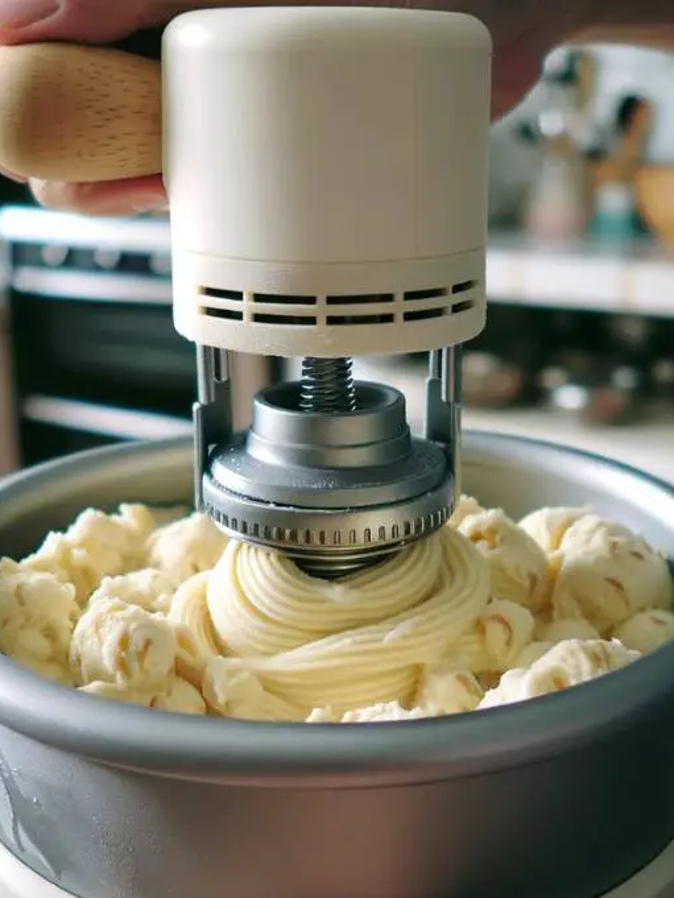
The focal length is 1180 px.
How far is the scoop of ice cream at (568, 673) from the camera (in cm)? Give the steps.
Endpoints: (477, 707), (635, 650)
Physical size ≈ 6.1 cm
Apparent size = √((635 - 477)² + (707 - 650)²) = 168 px
Distance = focal length × physical size / apparent size = 1180 × 6.1 / 168 = 42.8 cm
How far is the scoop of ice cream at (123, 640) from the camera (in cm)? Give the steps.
Endpoints: (70, 648), (177, 647)
Physical size ≈ 4.0 cm
Apparent size = √((177 - 70)² + (648 - 647)²) = 107 px
Distance = focal length × physical size / apparent size = 1180 × 4.0 / 107 = 44.1 cm
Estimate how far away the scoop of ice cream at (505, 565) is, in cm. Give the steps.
Endpoints: (482, 508), (539, 612)
Physical size ≈ 5.4 cm
Apparent size = √((539 - 482)² + (612 - 508)²) = 119 px
Distance = focal length × physical size / apparent size = 1180 × 5.4 / 119 = 53.5 cm
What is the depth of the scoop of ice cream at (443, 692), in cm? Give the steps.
Endpoints: (414, 697), (484, 689)
Physical size ≈ 2.8 cm
Apparent size = √((484 - 414)² + (697 - 689)²) = 70 px
Distance = focal length × physical size / apparent size = 1180 × 2.8 / 70 = 47.2 cm
